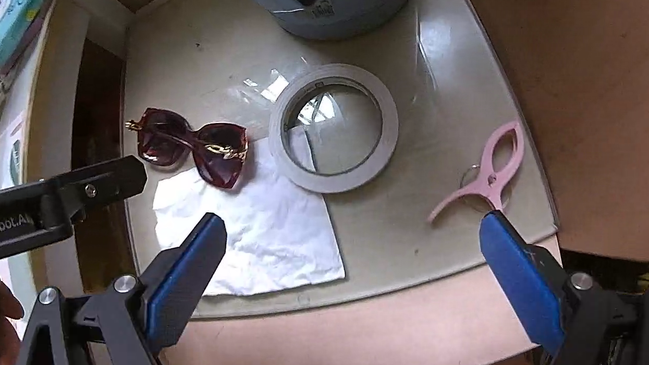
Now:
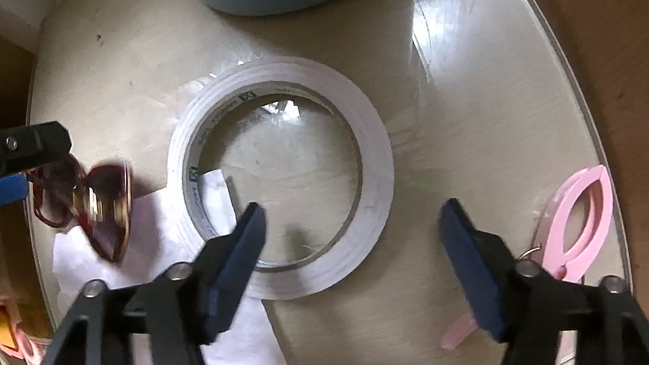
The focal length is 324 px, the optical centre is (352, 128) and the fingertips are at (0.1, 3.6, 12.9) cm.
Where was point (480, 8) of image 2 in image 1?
[452, 36]
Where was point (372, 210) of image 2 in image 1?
[386, 145]
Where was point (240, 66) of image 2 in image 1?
[314, 68]
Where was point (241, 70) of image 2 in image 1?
[315, 70]
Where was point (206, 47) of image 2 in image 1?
[290, 56]
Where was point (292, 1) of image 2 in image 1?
[344, 32]
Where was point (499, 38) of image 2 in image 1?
[462, 53]
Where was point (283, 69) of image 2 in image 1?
[340, 70]
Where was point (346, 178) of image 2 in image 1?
[373, 128]
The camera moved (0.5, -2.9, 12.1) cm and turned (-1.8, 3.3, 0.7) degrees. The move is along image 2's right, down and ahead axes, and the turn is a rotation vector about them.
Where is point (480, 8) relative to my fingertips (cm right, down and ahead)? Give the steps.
In image 1: (452, 36)
Lens distortion: too large to triangulate
Estimated depth ≈ 14.4 cm
Right of the camera ≈ 6.4 cm
Down from the camera ≈ -6.0 cm
From the fingertips = (right, down, depth) - fingertips = (6.4, -6.0, 14.4) - (0.1, 3.6, 12.9) = (6.3, -9.6, 1.5) cm
Between the fingers? no
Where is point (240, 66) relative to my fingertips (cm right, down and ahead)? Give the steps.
In image 1: (314, 68)
Lens distortion: too large to triangulate
Estimated depth ≈ 14.0 cm
Right of the camera ≈ -5.1 cm
Down from the camera ≈ -2.8 cm
From the fingertips = (right, down, depth) - fingertips = (-5.1, -2.8, 14.0) - (0.1, 3.6, 12.9) = (-5.2, -6.4, 1.1) cm
Between the fingers? no
